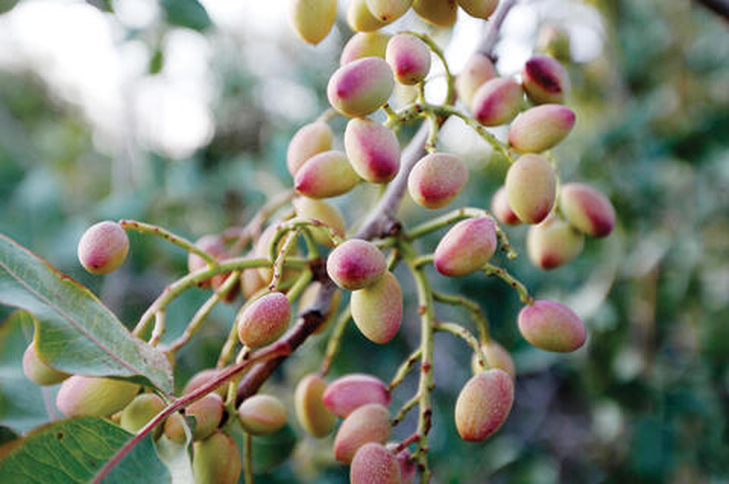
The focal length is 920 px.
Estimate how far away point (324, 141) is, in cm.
29.3
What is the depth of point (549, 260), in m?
0.319
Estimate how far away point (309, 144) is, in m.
0.291
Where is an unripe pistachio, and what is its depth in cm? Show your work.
Location: (94, 396)
Opposite edges: (56, 399), (138, 390)
Size in the image = √((138 − 56)² + (399 − 390)²) = 82 px
Physical size ≈ 2.2 cm
Depth = focal length × physical size / size in the image = 920 × 2.2 / 82 = 24.7 cm
